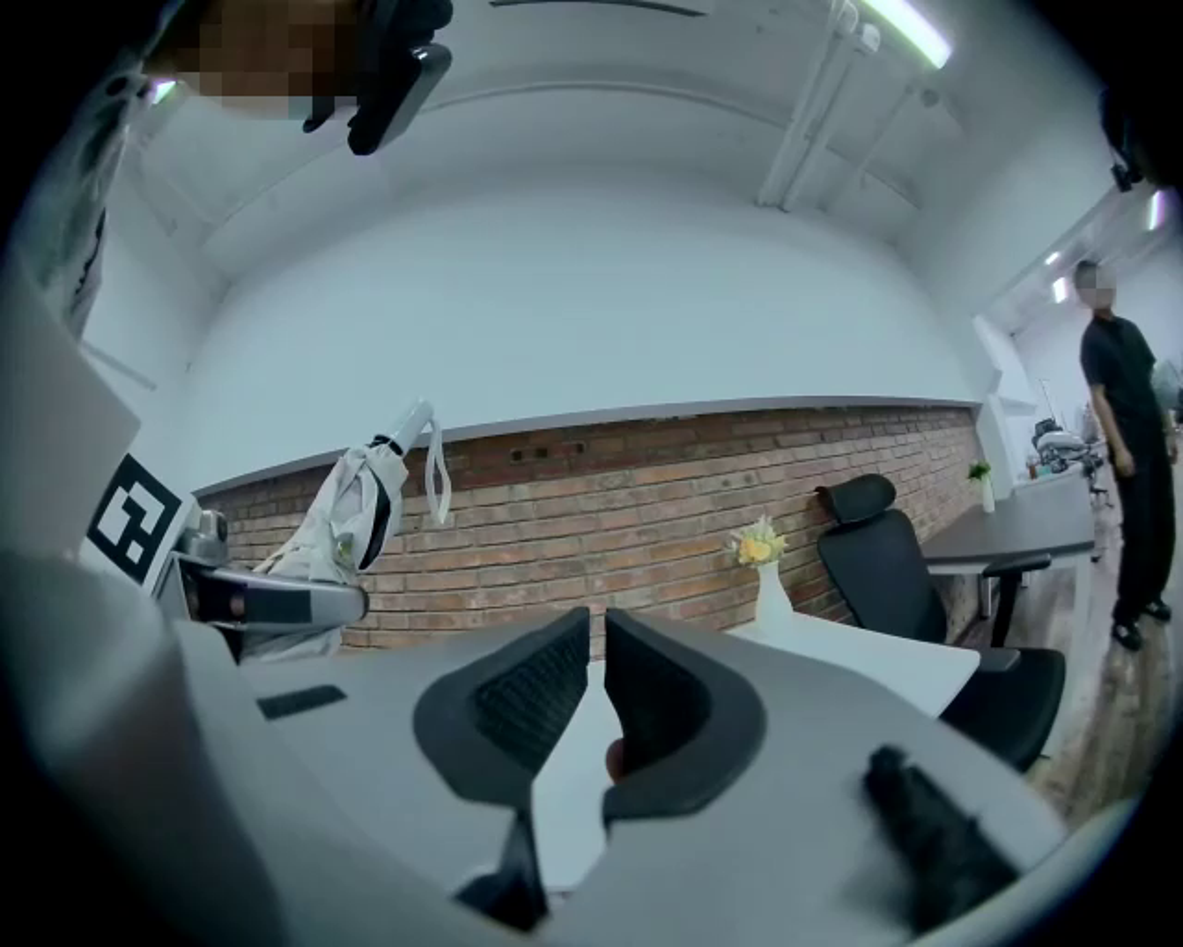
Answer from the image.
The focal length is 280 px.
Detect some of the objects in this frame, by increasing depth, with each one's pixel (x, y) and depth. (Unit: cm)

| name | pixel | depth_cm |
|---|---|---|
| white flower vase | [775, 614] | 61.6 |
| yellow flower bouquet | [756, 544] | 62.9 |

